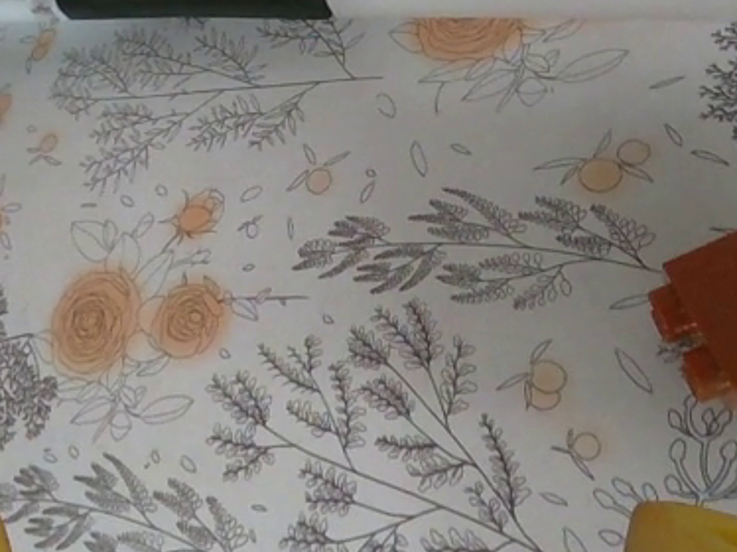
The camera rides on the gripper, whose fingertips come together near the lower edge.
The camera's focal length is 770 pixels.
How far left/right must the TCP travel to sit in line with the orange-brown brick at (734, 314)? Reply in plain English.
The left-right offset of the orange-brown brick at (734, 314) with respect to the end effector is 92 mm to the right.
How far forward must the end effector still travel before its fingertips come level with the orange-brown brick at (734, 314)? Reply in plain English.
The orange-brown brick at (734, 314) lies ahead of the gripper tips, along the gripper axis, by 74 mm.
